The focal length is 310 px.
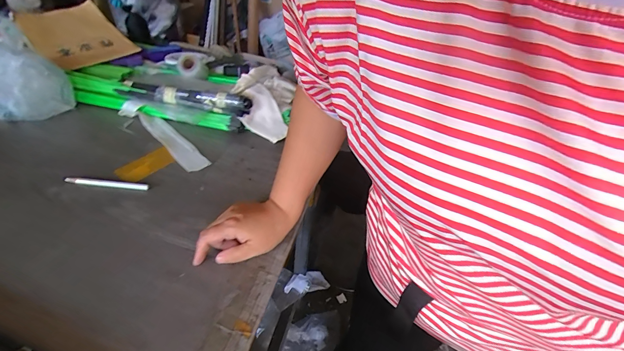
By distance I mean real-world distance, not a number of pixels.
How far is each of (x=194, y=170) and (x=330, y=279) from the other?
0.908 meters

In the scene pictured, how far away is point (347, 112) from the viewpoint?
26.3cm

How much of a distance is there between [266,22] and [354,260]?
6.446 feet

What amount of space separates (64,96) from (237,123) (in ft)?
1.290

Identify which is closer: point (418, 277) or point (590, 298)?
point (590, 298)

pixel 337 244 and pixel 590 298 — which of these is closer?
pixel 590 298

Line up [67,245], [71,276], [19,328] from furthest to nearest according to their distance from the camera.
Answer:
[67,245] > [71,276] > [19,328]

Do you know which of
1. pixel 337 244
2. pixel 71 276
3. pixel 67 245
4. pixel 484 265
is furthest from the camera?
pixel 337 244

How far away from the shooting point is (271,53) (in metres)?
2.461

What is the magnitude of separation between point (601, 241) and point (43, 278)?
0.502m

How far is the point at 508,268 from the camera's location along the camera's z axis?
0.605ft

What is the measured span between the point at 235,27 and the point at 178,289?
248.4cm

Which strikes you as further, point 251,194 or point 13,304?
point 251,194

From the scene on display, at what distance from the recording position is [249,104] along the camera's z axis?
0.606m

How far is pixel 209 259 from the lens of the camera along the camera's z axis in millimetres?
405

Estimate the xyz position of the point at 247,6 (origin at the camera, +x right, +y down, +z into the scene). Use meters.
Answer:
(-0.506, -1.319, 2.455)

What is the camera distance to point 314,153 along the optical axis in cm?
42.6

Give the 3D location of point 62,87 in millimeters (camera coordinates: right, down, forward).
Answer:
(-535, -189, 675)

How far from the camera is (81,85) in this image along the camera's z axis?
0.679 meters

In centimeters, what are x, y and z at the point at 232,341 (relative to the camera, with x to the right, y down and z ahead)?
(-8.5, 17.7, 33.5)

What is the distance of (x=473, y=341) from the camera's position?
13.84 inches

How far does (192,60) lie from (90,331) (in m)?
0.581

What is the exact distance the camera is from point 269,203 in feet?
1.425
